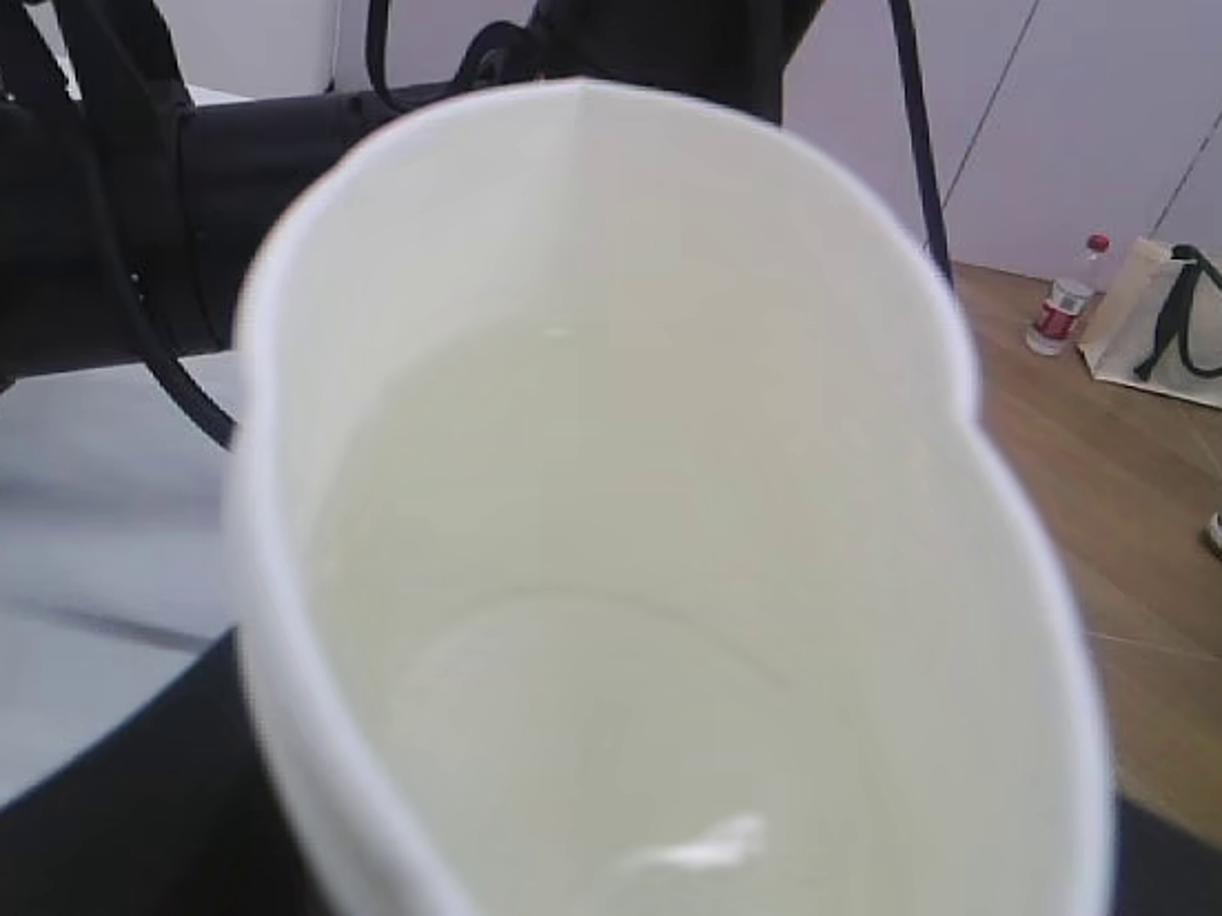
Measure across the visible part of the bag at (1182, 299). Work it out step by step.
Physical size ≈ 27.7 cm
Opposite edges: (1160, 392), (1195, 249)
Apparent size = √((1195 - 1160)² + (392 - 249)²) = 147 px
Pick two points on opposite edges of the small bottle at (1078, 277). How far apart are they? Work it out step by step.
Physical size ≈ 24.7 cm
Opposite edges: (1039, 353), (1102, 234)
Apparent size = √((1102 - 1039)² + (353 - 234)²) = 135 px
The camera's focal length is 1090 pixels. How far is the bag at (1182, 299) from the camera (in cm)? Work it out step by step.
Depth = focal length × physical size / apparent size = 1090 × 27.7 / 147 = 205.4 cm
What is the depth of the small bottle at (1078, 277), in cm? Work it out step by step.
Depth = focal length × physical size / apparent size = 1090 × 24.7 / 135 = 199.4 cm
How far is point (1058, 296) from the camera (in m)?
2.03
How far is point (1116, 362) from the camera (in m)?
2.00
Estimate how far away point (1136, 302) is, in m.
1.94
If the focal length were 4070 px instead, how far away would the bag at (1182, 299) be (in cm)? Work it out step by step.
Depth = focal length × physical size / apparent size = 4070 × 27.7 / 147 = 766.9 cm
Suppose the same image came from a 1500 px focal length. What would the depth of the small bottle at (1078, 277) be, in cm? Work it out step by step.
Depth = focal length × physical size / apparent size = 1500 × 24.7 / 135 = 274.4 cm
